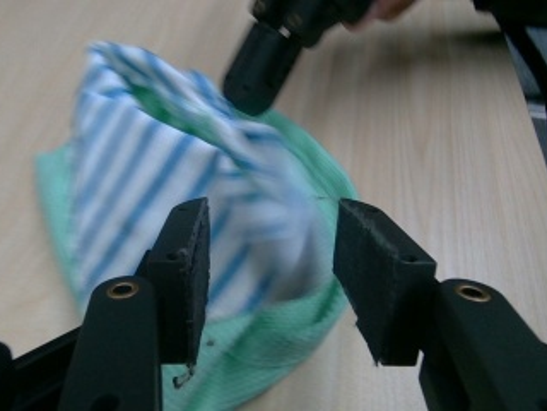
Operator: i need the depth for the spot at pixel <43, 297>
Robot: 0.163 m
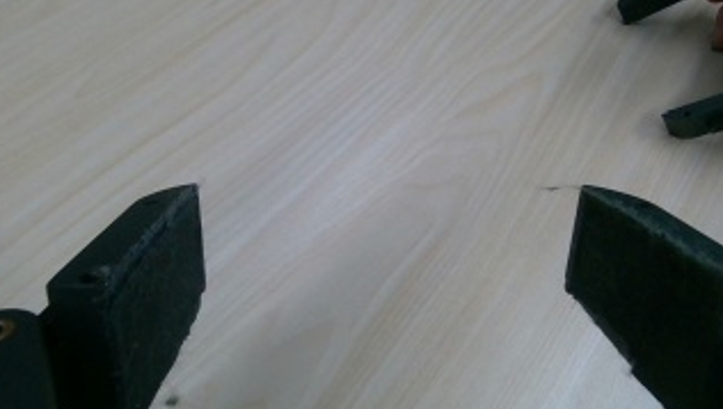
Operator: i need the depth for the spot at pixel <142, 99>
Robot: 0.262 m
